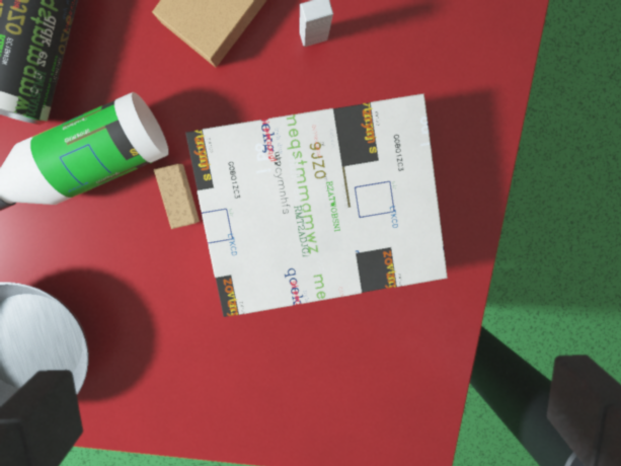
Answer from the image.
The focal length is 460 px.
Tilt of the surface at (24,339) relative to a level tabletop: 0 deg
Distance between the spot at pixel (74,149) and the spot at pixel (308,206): 20 centimeters
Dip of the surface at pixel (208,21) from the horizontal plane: 0 deg
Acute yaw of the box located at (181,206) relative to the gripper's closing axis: 78 deg
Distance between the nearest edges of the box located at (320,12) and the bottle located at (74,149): 15 centimeters
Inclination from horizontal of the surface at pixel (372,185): 0 deg
